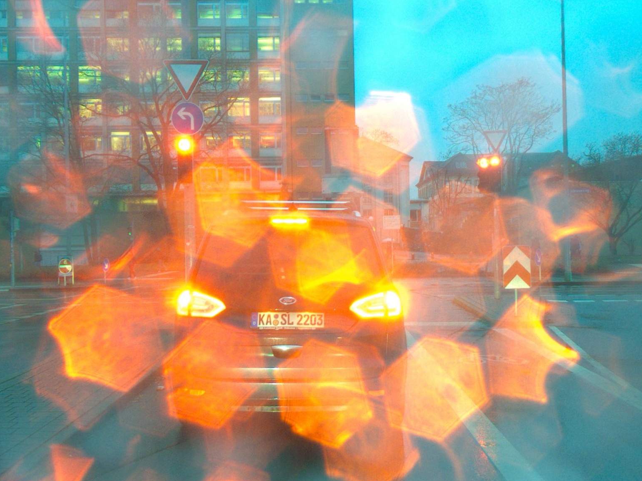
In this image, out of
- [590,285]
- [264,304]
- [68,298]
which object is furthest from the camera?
[68,298]

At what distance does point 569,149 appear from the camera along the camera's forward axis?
15.0 metres

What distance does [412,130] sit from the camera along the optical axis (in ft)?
51.8

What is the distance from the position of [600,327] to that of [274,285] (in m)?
9.02

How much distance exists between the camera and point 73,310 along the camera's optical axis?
28.8 metres

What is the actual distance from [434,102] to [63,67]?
7981mm

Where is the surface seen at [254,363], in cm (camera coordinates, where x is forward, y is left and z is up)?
(463, 45, -80)

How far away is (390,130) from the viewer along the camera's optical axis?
1573 cm

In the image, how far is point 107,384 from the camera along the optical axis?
666cm

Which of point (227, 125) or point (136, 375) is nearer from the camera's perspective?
point (136, 375)

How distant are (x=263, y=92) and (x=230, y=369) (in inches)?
351

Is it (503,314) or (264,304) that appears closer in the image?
(264,304)

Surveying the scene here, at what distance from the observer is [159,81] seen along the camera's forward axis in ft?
40.9

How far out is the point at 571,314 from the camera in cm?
1209

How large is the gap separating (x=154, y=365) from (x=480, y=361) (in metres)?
6.73

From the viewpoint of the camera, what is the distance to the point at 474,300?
1253 cm

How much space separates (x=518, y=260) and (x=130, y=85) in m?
7.70

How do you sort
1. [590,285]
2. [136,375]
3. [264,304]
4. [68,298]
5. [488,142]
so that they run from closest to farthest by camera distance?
[264,304] → [136,375] → [590,285] → [488,142] → [68,298]

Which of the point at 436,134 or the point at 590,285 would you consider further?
the point at 436,134

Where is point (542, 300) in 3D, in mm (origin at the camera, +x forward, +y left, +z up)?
(12235, -4044, -1043)

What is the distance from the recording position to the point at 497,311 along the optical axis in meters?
12.4

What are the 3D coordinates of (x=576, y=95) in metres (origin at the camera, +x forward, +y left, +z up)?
(14.87, -5.68, 3.08)

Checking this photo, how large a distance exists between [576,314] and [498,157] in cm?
306
